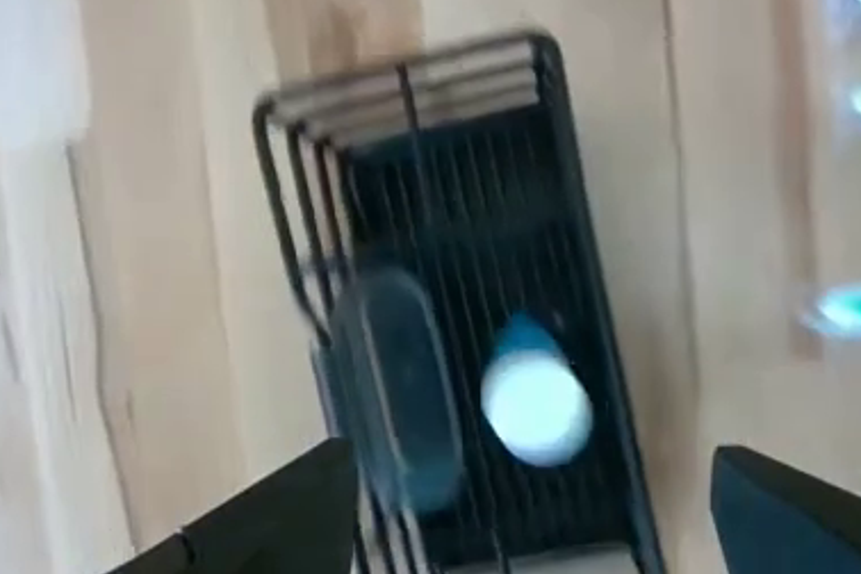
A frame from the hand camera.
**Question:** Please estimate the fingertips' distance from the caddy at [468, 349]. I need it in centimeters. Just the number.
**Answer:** 19.7

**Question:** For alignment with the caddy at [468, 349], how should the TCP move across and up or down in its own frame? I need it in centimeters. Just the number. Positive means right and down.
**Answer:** (-1.1, 5.1)

